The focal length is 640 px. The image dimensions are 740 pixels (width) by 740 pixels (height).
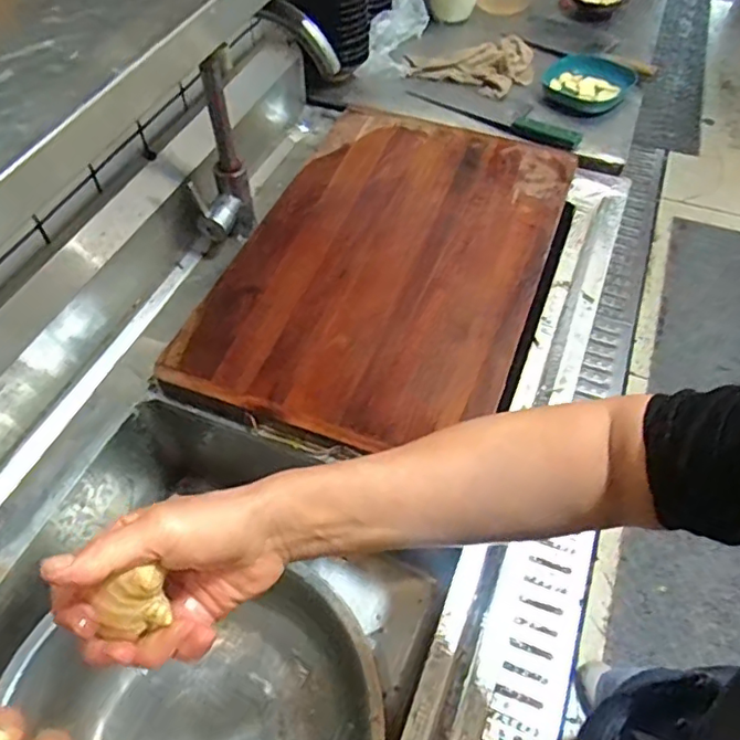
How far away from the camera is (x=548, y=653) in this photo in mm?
1339

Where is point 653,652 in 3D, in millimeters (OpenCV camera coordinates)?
(597, 595, 1351)

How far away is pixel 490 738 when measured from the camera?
123.2cm

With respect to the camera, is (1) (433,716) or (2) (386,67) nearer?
(1) (433,716)

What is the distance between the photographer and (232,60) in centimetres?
95.0

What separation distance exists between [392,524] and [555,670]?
3.779 ft

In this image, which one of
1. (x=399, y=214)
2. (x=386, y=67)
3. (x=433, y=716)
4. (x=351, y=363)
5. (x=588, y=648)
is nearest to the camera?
(x=433, y=716)

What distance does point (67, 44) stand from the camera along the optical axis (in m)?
0.359

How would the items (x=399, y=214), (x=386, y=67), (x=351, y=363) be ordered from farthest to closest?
(x=386, y=67), (x=399, y=214), (x=351, y=363)

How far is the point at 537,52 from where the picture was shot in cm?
124.8

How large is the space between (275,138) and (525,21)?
66.9 centimetres

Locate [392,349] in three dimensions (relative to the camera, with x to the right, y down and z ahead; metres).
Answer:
(0.027, -0.024, 0.753)

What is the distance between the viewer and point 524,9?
4.438ft

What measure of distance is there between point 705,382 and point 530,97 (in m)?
1.108

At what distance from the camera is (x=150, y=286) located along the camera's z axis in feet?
2.804

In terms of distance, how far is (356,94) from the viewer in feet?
3.641

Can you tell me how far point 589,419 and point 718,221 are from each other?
7.674ft

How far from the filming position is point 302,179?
93.1 centimetres

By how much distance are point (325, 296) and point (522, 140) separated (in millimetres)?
498

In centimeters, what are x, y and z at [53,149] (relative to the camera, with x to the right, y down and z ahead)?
(-36.3, -25.3, 73.5)

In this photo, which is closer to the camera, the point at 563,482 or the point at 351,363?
the point at 563,482

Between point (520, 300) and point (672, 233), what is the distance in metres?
1.735

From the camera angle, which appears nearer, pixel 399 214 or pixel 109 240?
pixel 109 240
